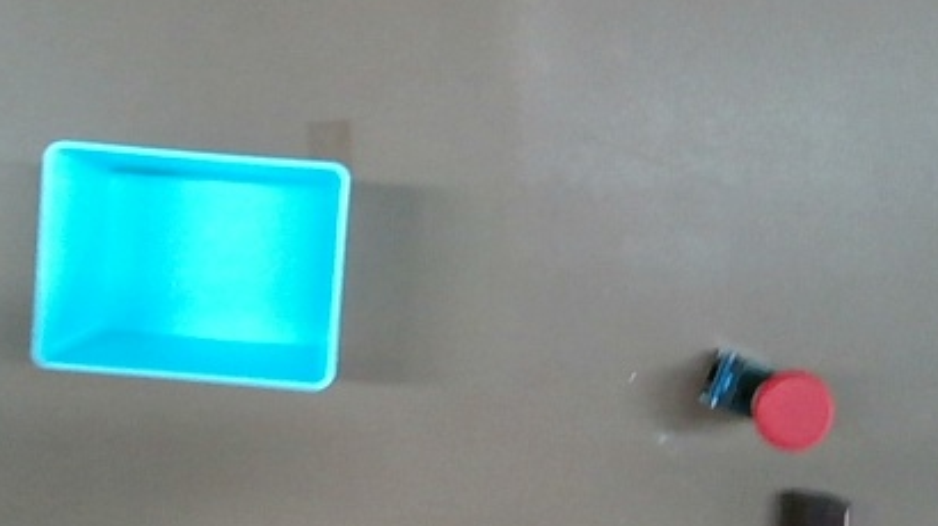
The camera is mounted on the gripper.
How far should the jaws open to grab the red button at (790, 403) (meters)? Roughly 0.038 m
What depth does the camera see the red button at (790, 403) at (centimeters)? Roughly 41.7 cm
